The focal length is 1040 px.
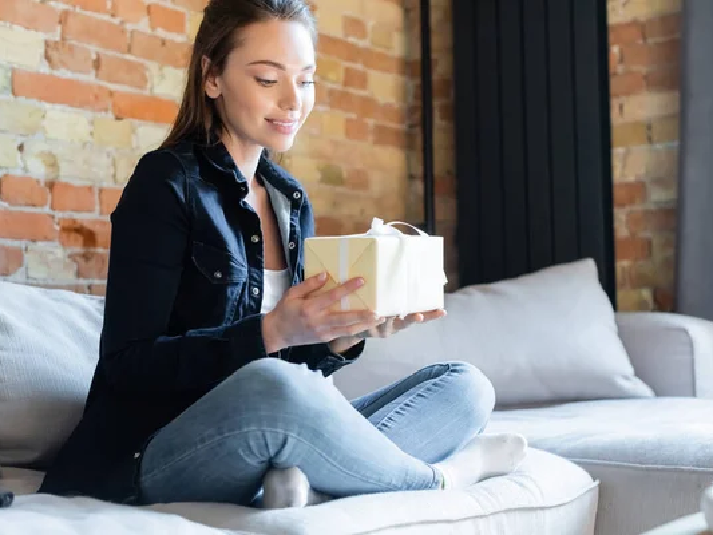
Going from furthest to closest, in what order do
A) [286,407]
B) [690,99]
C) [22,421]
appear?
1. [690,99]
2. [22,421]
3. [286,407]

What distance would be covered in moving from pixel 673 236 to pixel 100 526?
219 centimetres

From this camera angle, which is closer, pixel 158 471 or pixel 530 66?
pixel 158 471

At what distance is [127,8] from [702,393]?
5.40ft

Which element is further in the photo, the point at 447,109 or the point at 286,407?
the point at 447,109

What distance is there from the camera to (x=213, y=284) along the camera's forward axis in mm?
1519

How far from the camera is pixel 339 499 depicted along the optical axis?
142 centimetres

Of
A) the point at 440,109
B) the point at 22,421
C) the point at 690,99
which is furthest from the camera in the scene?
the point at 440,109

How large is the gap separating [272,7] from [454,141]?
1821 millimetres

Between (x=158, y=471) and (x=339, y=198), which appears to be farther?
(x=339, y=198)

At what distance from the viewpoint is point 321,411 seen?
1350 mm

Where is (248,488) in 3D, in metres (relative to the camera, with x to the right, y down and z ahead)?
(-0.15, 0.30, 1.41)

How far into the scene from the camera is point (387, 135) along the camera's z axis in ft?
10.9

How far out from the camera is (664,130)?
301 centimetres

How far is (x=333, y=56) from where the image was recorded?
3.09 m

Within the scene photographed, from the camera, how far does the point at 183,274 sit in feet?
5.02

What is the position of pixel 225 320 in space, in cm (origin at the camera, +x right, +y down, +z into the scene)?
(-19, 8, 152)

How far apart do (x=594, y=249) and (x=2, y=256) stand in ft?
5.59

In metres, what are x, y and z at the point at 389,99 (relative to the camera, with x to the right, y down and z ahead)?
(0.11, -0.54, 3.32)

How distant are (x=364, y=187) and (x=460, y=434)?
1601mm

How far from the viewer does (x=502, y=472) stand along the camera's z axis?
168 cm

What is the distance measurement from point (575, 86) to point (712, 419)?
136 centimetres

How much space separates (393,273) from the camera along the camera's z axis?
141 centimetres
